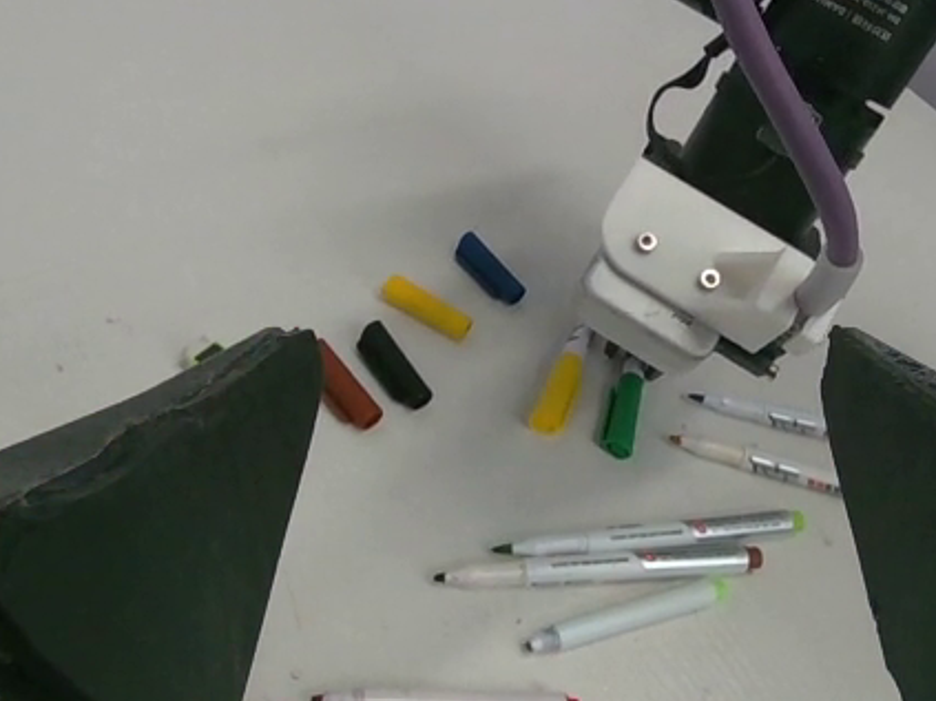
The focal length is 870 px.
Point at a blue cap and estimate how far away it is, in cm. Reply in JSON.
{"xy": [479, 259], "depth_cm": 41.4}
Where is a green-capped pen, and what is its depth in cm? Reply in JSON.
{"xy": [625, 401], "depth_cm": 37.7}
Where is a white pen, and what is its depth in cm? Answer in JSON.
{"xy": [693, 562], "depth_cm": 33.5}
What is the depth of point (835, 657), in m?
0.333
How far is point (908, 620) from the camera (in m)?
0.110
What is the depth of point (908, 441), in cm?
11.1
